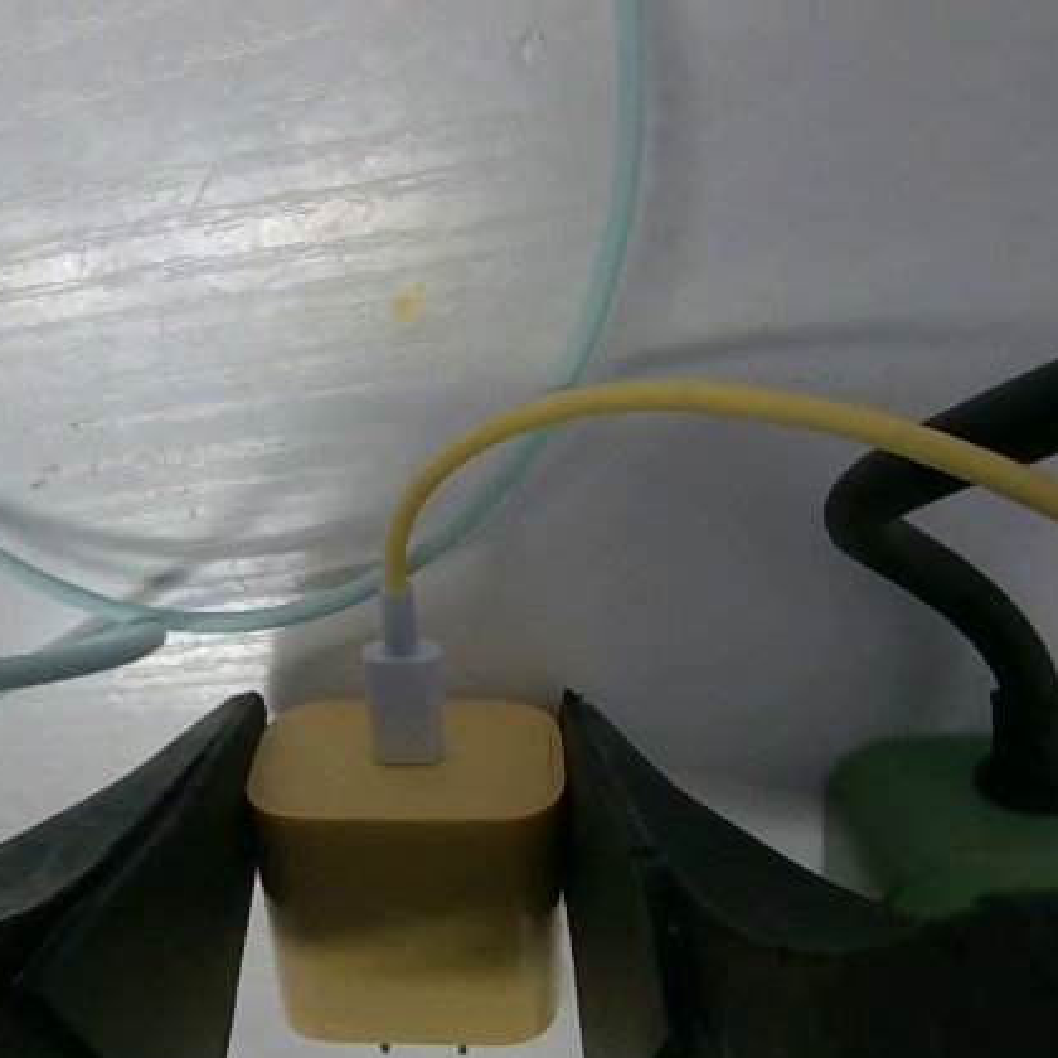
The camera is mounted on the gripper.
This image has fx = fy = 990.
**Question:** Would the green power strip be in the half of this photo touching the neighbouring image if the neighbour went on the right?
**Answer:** yes

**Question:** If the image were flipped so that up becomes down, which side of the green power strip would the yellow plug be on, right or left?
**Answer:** left

